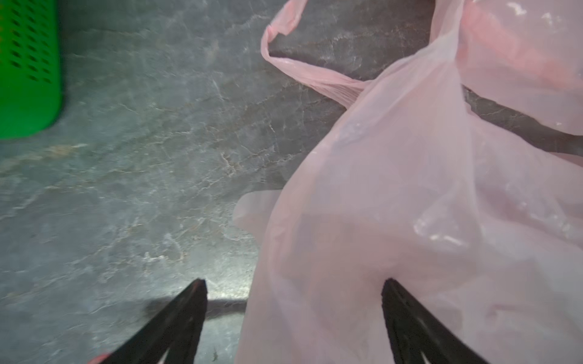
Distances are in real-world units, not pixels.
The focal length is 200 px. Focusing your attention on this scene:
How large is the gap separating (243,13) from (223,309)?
0.266m

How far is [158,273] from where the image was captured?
7.52 inches

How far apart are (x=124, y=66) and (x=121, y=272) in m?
0.182

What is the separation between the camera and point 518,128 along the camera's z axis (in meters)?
0.206

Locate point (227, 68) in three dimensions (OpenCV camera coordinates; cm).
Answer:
(-6.4, -9.8, 19.8)

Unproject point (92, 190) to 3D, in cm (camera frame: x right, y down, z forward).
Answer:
(-18.8, 1.1, 19.1)

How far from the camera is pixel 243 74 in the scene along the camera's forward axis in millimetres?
199

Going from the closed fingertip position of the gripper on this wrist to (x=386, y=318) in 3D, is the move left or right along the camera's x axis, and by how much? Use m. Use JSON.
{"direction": "right", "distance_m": 0.040}

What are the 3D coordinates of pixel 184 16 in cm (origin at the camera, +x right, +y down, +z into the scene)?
(-10.6, -14.5, 19.8)

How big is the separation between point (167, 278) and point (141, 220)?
0.185 feet

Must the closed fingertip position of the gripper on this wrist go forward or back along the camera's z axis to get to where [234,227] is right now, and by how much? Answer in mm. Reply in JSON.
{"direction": "forward", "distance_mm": 99}

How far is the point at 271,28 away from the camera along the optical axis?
0.658ft

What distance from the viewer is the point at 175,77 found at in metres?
0.196

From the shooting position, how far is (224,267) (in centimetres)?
19.3

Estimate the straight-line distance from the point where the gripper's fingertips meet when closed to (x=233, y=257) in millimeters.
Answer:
116

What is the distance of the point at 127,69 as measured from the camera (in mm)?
195

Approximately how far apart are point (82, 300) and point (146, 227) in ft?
0.277

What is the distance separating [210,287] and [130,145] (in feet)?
0.479

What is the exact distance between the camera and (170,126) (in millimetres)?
195

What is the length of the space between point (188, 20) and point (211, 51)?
0.035 m

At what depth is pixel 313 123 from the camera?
0.200 m

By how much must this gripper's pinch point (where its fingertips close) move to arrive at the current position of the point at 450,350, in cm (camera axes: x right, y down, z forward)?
(4.2, -0.7, -4.0)
